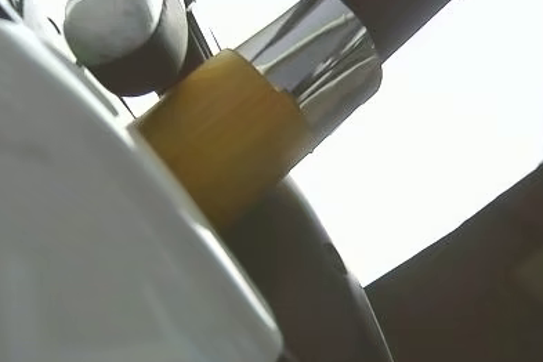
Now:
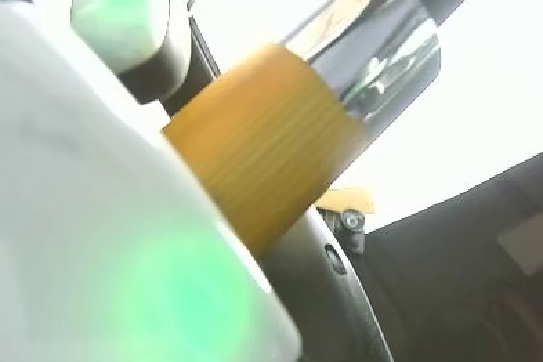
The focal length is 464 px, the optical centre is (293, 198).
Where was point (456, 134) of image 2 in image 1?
[431, 169]
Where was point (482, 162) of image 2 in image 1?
[467, 195]
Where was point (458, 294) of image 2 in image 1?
[480, 341]
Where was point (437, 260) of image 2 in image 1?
[451, 308]
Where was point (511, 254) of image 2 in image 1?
[527, 289]
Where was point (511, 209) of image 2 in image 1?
[517, 241]
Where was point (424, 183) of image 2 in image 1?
[409, 228]
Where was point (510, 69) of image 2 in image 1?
[472, 90]
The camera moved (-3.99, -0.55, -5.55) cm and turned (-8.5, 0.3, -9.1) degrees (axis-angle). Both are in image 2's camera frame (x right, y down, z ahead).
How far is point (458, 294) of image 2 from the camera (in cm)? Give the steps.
Match in image 1: (480, 341)
Lens distortion: small
Corrected for the turn = (480, 341) rotated by (8.5, -0.3, 9.1) degrees = (452, 295)
Parallax in x = 452 - 458 = -6 px, too small to triangulate
Depth ≈ 184.0 cm
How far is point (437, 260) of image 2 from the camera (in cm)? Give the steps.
Match in image 1: (451, 308)
Lens distortion: small
Corrected for the turn = (451, 308) rotated by (8.5, -0.3, 9.1) degrees = (431, 260)
Parallax in x = 431 - 437 = -6 px, too small to triangulate
Depth ≈ 187.4 cm
